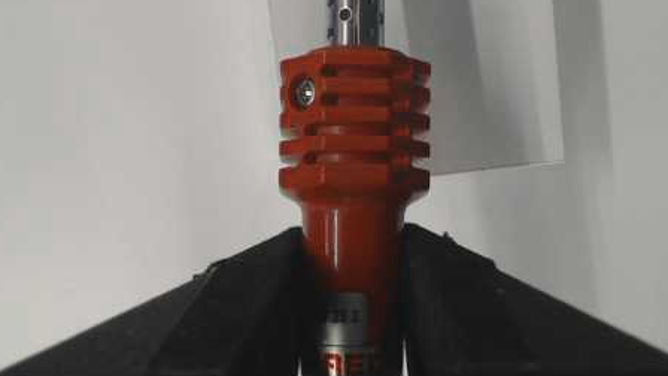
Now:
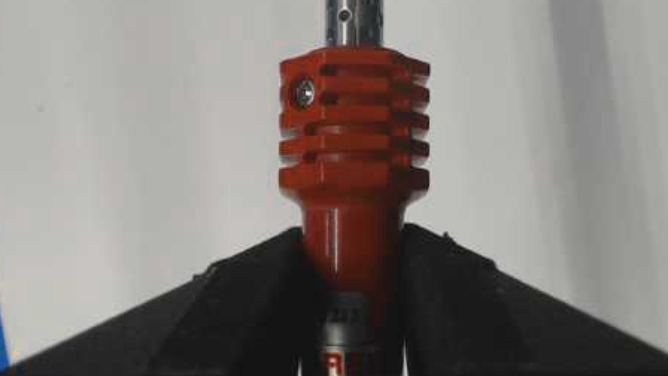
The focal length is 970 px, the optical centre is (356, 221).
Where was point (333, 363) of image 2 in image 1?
moved
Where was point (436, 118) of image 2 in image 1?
out of view
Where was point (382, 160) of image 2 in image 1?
moved
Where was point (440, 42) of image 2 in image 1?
hidden
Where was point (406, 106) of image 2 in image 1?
on the gripper
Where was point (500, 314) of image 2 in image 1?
on the gripper
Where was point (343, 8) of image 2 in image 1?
moved
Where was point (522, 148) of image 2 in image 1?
out of view
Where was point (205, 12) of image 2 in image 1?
hidden
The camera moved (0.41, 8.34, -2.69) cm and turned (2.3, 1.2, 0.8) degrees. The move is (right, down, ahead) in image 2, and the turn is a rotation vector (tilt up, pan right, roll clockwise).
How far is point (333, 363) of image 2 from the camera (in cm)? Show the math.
Match in image 1: it moved, so can't triangulate
Depth by eye ≈ 14.8 cm
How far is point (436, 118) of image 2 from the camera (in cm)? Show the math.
Match in image 1: out of view, so can't triangulate
Depth by eye ≈ 24.5 cm
